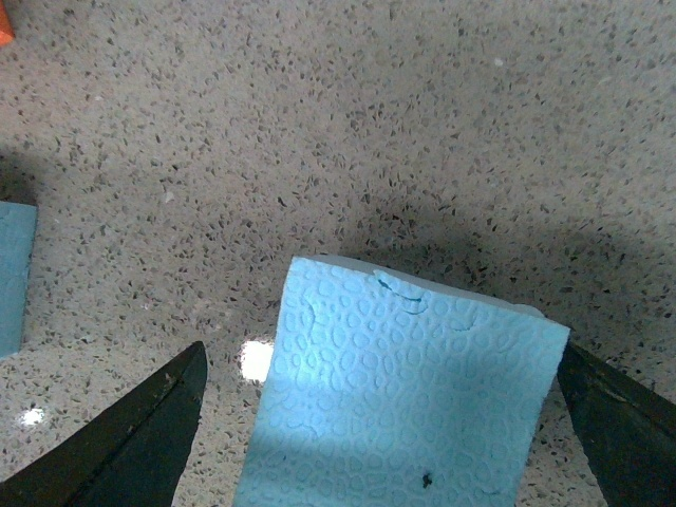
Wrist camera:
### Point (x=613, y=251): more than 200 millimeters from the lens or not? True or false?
false

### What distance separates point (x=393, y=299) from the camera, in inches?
3.3 inches

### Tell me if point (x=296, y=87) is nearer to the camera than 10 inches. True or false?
true

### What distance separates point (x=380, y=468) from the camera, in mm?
83 millimeters

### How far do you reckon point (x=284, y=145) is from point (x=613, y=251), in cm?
11.6 centimeters

